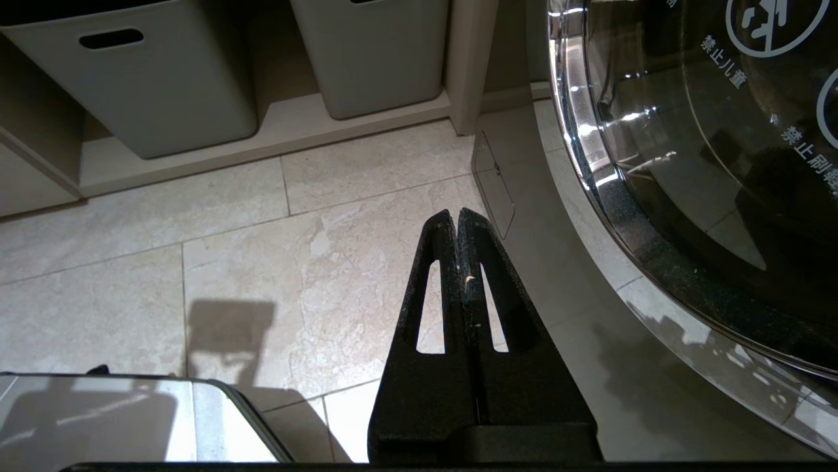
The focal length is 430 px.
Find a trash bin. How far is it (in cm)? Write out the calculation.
Pixel: (374, 41)
Edge pixels: (309, 59), (442, 59)
Size in the image = 442 - 309 = 133 px
Real size ~ 22.8 cm
Distance from the camera = focal length * real size / size in the image = 430 * 22.8 / 133 = 73.7 cm
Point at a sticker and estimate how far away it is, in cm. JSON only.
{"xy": [757, 28], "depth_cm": 22.8}
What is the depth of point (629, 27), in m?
0.29
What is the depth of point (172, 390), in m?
0.41
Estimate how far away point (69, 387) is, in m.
0.41
